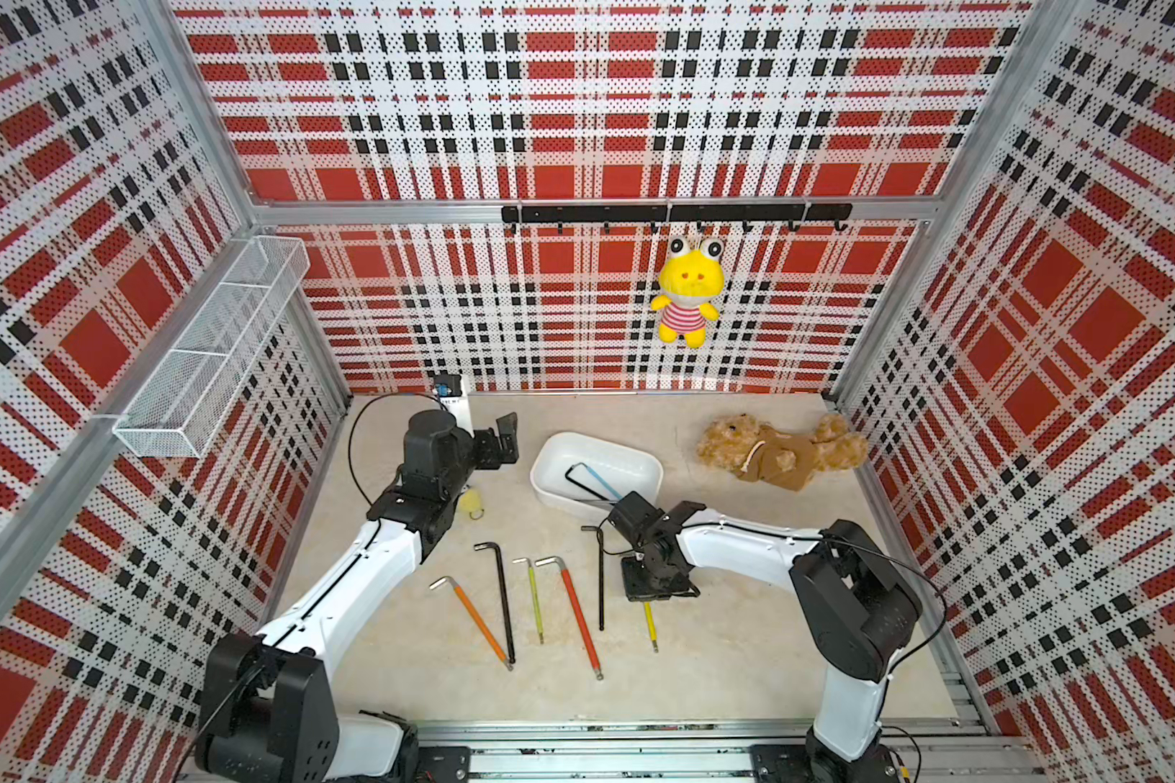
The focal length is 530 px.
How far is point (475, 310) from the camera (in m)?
1.114
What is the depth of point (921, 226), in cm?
95.1
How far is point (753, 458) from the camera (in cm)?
102.4
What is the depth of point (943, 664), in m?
0.871
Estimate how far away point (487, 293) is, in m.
1.078
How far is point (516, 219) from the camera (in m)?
0.905
